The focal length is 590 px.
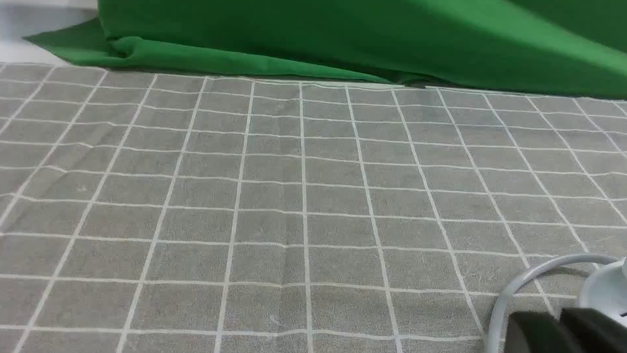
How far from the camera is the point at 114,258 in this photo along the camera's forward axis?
0.369m

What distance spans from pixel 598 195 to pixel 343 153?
207 millimetres

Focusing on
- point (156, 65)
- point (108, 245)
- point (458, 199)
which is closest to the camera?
point (108, 245)

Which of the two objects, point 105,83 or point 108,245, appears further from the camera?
point 105,83

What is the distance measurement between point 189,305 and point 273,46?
0.353 m

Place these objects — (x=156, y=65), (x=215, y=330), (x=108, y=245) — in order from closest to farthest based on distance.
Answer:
(x=215, y=330) < (x=108, y=245) < (x=156, y=65)

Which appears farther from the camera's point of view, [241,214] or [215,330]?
[241,214]

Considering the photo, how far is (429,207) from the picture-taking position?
43.9 centimetres

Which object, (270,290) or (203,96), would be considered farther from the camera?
(203,96)

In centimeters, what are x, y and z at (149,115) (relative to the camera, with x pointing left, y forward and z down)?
(14.6, 53.7, -5.4)

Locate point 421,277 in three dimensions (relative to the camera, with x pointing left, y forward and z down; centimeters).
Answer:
(-6.8, 37.0, 6.4)

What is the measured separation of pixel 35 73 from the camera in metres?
0.602

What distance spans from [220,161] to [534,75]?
1.154 feet

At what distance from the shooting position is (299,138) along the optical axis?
0.517m

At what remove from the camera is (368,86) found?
621 mm

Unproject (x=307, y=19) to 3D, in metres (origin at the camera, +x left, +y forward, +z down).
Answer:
(0.006, 0.602, -0.157)

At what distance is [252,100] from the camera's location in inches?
22.78

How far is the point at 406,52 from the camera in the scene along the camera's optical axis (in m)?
0.613

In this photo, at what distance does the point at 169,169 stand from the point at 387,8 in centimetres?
27.3

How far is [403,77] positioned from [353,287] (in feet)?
1.079

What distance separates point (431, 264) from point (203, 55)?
1.159 feet

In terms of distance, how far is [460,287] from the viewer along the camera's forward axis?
36.3 cm

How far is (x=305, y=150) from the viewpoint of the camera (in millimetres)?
500
